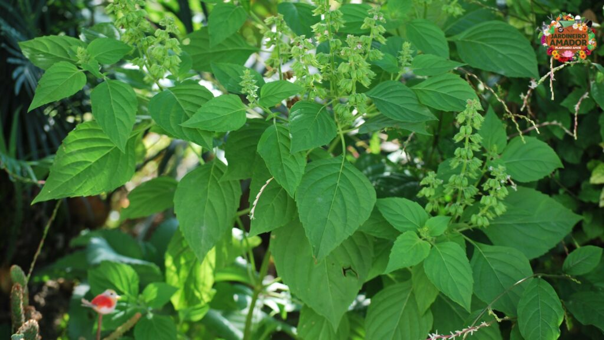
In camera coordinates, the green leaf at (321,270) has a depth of 111 centimetres.
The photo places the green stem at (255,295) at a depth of 127 centimetres.
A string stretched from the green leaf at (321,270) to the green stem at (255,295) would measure 19 centimetres.
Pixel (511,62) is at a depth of 120 centimetres.
